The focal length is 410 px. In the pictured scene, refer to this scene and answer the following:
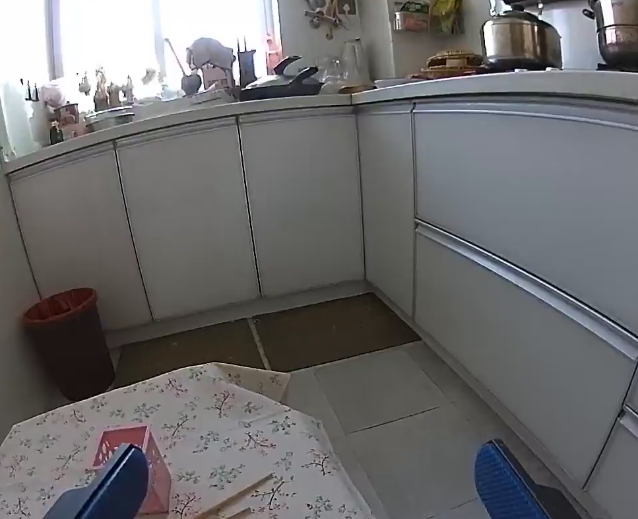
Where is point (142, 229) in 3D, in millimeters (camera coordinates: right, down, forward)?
(-577, -116, 1251)

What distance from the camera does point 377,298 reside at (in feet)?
5.129

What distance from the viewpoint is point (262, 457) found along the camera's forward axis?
51.4 centimetres

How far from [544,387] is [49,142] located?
1887 mm

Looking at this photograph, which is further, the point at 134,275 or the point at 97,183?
the point at 134,275

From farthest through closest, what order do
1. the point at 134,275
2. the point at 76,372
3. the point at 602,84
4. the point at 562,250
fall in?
the point at 134,275
the point at 76,372
the point at 562,250
the point at 602,84

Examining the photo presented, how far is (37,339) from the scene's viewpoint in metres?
0.978

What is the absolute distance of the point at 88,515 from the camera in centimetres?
6.7

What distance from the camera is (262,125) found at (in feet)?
4.169

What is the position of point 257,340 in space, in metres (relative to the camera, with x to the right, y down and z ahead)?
(-0.208, 0.271, 1.346)

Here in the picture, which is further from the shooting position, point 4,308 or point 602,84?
point 4,308

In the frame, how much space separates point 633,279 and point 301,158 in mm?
1076

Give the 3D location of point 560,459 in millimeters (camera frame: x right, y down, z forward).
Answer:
(477, 364, 615)

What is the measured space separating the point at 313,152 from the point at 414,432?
930 millimetres

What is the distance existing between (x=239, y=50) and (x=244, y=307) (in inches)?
46.45

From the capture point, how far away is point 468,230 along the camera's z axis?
86.7cm

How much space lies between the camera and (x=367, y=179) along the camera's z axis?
4.507 ft

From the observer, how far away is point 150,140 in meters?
1.175

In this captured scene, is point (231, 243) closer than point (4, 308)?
No

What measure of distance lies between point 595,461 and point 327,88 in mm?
1492

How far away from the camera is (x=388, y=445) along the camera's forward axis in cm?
84.4

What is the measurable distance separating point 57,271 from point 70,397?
43.0 cm

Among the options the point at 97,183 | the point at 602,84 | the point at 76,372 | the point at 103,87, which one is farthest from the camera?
the point at 103,87
